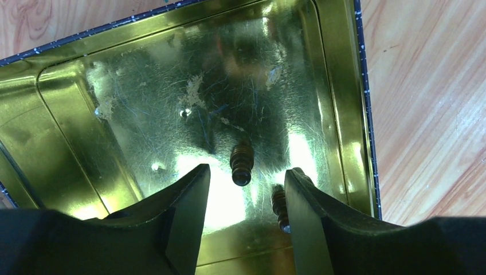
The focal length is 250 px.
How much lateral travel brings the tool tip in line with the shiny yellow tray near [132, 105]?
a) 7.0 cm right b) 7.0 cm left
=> b)
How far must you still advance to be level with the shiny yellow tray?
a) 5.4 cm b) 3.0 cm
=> b)
